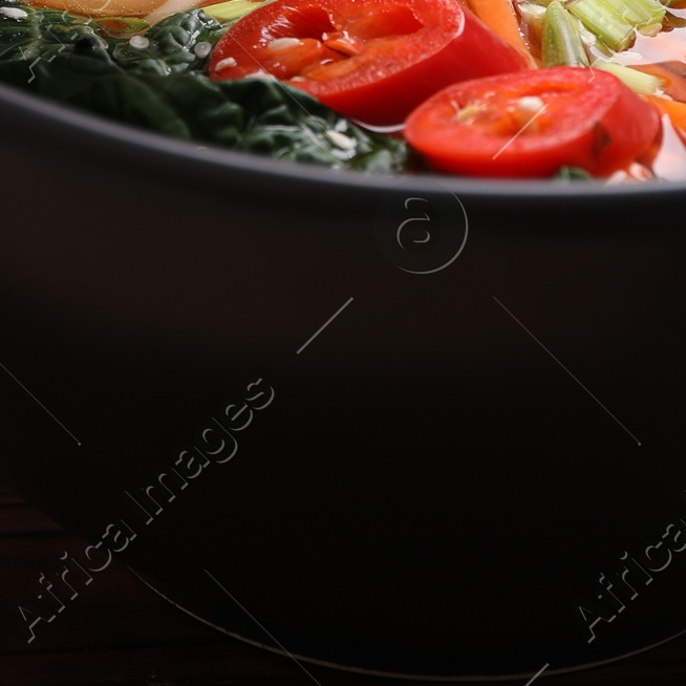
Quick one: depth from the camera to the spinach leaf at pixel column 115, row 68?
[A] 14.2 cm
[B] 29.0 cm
[B] 29.0 cm
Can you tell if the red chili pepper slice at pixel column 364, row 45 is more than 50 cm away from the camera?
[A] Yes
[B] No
[B] No
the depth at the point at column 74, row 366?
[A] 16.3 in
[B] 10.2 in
[B] 10.2 in
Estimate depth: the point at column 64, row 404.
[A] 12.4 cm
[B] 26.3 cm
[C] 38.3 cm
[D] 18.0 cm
[B] 26.3 cm
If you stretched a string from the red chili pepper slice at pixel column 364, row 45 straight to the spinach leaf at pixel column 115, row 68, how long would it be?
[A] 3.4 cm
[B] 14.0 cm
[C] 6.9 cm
[A] 3.4 cm
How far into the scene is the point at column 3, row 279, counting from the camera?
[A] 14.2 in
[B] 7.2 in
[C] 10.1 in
[C] 10.1 in
